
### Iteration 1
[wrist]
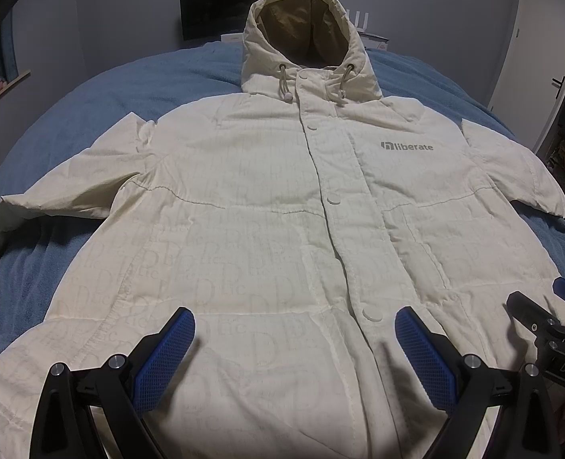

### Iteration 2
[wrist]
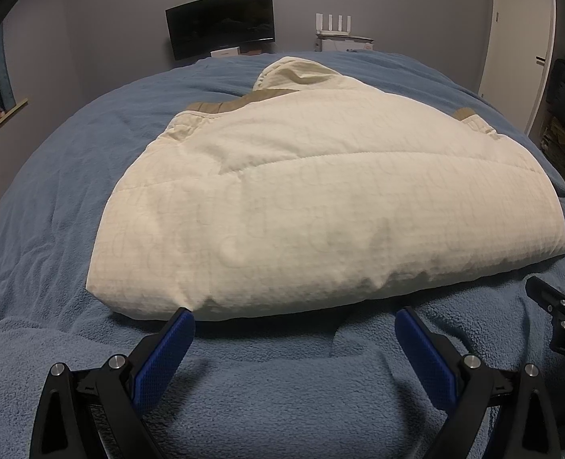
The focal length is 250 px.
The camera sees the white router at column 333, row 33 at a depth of 132.9 centimeters.
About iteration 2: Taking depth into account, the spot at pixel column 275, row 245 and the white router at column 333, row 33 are 189.8 centimeters apart.
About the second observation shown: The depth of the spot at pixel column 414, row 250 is 12.0 centimeters.
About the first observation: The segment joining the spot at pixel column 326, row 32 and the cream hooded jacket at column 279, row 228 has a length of 45.4 centimeters.
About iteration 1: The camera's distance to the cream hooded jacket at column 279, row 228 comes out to 23.1 centimeters.
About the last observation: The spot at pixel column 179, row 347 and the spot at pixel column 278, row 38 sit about 193.0 centimeters from each other.
